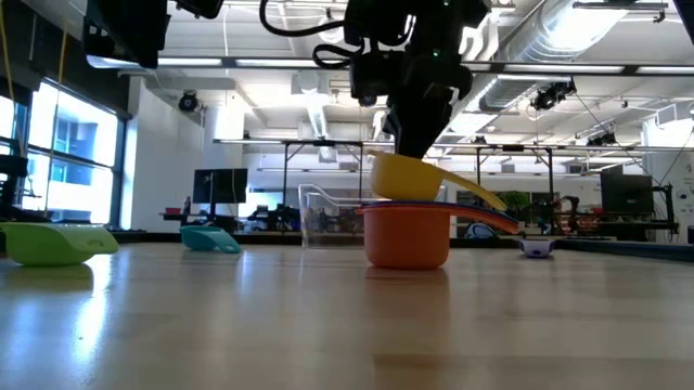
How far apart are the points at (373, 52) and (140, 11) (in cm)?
20.2
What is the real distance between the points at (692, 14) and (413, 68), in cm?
35.3
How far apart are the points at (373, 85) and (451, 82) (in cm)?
10.7
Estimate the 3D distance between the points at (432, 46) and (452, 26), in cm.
3.3
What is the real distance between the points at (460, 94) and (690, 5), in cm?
31.3
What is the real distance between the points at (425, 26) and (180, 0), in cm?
24.8
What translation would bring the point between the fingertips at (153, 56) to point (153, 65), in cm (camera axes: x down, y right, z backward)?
0.4, -0.4, -0.7
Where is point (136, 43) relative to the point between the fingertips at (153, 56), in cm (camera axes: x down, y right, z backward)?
-1.2, -1.7, -0.6
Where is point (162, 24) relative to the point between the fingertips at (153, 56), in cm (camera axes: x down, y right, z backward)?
-2.2, 0.9, 0.5
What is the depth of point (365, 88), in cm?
39.2
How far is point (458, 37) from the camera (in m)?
0.382
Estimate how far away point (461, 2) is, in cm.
38.0
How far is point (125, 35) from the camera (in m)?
0.272
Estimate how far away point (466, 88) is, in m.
0.300
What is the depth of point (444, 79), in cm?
30.0
